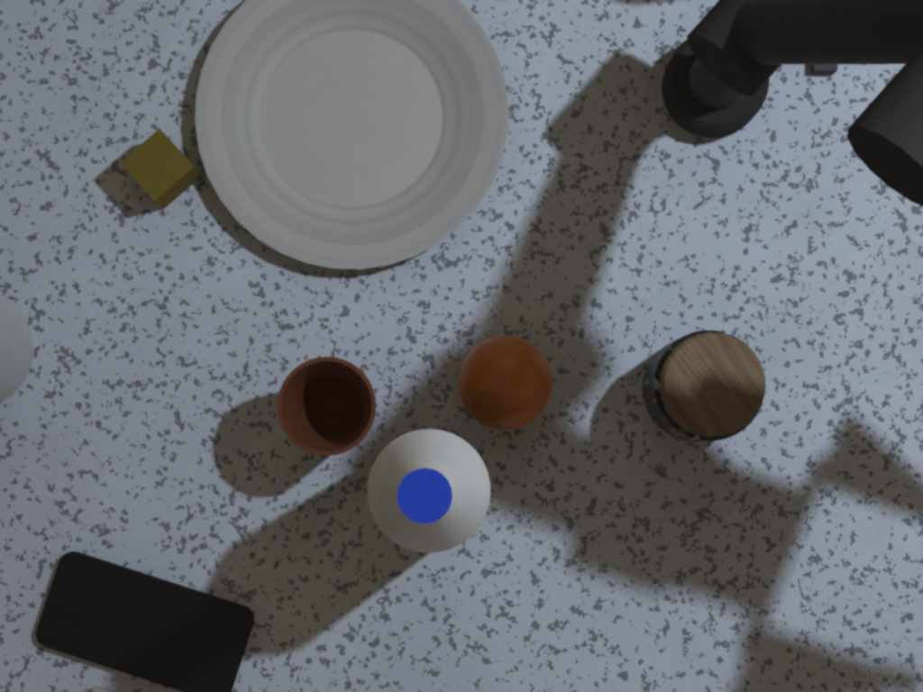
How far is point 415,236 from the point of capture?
1167 millimetres

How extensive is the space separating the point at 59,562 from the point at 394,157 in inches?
15.08

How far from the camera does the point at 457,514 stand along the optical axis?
94.9cm

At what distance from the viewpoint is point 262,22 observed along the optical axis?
1180 mm

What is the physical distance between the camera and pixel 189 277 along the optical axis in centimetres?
118.2

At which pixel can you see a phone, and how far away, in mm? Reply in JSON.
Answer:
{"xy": [144, 625], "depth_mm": 1157}

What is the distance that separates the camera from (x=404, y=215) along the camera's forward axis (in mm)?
1175

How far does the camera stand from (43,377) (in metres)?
1.177

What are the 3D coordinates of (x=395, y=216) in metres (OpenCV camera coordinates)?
(-0.049, -0.095, 1.176)

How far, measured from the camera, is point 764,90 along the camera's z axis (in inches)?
45.55

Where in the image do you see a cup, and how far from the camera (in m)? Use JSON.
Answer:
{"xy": [326, 405], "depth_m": 1.172}

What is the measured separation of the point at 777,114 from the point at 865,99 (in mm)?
67

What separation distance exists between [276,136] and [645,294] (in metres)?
0.296

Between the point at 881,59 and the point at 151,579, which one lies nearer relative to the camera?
the point at 881,59

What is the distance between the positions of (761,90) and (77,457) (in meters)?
0.564

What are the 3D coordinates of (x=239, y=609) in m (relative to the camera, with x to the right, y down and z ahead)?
(-0.160, 0.190, 1.158)

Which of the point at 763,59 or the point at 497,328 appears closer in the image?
the point at 763,59

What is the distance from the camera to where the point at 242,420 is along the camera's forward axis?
3.855ft

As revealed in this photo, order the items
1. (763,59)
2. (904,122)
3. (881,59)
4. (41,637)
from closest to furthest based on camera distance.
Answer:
(904,122) → (881,59) → (763,59) → (41,637)
